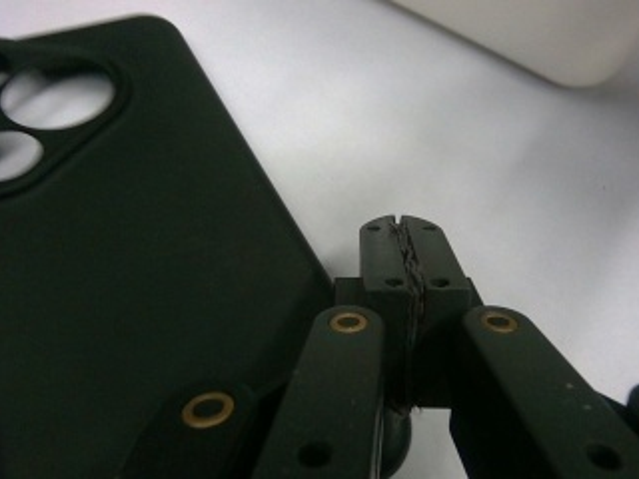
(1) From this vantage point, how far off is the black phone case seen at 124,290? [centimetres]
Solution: About 10.5 cm
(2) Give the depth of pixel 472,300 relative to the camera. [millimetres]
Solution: About 78 mm
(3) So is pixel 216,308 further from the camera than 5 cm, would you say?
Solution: Yes
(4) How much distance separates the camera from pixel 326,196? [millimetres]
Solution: About 132 mm
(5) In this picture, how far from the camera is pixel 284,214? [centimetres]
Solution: About 11.8 cm
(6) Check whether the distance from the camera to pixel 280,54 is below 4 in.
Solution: No
